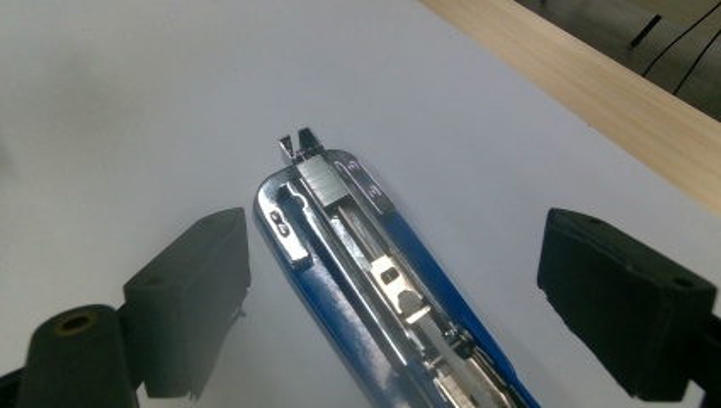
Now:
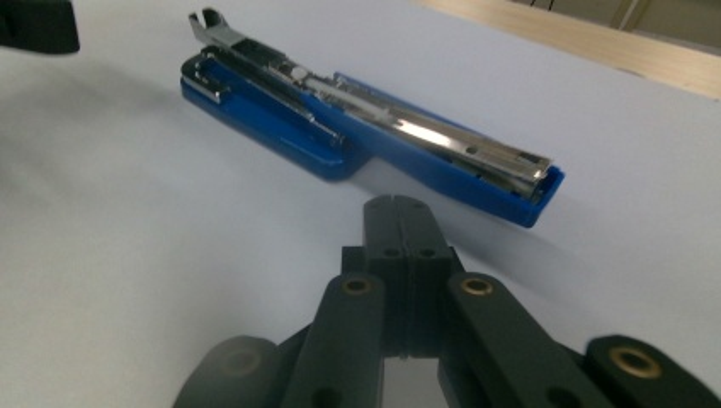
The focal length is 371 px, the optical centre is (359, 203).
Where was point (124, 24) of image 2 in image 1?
[210, 65]
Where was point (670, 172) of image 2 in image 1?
out of view
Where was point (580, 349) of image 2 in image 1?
out of view
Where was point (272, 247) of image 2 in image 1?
out of view
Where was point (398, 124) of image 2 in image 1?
out of view
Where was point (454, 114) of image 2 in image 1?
hidden
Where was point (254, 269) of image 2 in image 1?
out of view
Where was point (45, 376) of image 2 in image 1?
out of view
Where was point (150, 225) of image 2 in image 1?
out of view
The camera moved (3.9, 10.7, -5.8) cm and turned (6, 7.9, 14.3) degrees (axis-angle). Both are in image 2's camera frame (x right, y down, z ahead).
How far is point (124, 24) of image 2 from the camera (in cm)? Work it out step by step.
Match in image 1: (210, 65)
Lens distortion: small
With the camera's turn undone = (210, 65) rotated by (-6, -7.9, -14.3) degrees = (126, 148)
Shift in y = 148 - 24 = 124 px
Pixels from centre = 148 - 203 = -55 px
Depth = (focal length * move down - pixels from centre * move ahead) / shift = (371 * 10.7 - (-55) * (-5.8)) / 124 = (3969.7 - 319) / 124 = 3650.7 / 124 = 29.4 cm
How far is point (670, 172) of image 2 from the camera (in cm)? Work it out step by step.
Match in image 1: out of view, so can't triangulate
Depth by eye ≈ 17.7 cm
